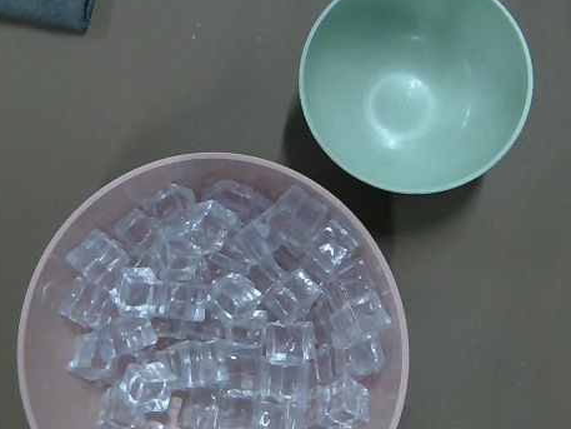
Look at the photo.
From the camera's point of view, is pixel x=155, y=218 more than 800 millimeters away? nope
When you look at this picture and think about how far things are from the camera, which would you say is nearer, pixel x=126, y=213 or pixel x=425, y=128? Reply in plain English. Pixel x=126, y=213, it seems.
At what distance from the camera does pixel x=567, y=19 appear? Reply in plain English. Estimated at 383 millimeters.
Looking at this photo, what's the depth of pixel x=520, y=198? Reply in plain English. 378 millimeters.
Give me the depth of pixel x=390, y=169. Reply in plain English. The camera is 366 millimeters from pixel x=390, y=169.
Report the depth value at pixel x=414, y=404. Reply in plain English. Its depth is about 377 millimeters.
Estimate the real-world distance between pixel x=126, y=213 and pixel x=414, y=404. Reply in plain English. Roughly 217 millimeters.
